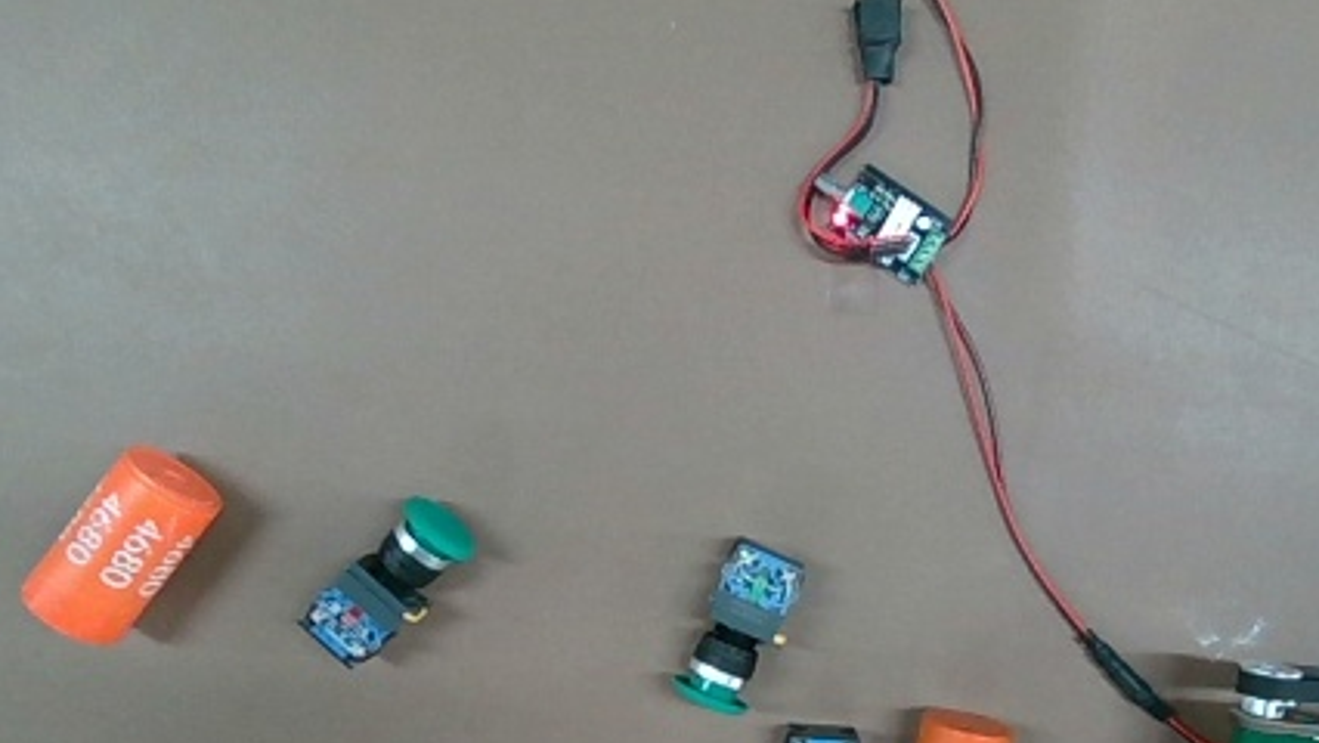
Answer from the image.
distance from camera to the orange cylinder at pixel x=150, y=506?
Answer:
51.6 cm.
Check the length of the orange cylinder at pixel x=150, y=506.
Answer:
8.9 cm.
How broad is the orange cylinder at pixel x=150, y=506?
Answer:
4.5 cm.
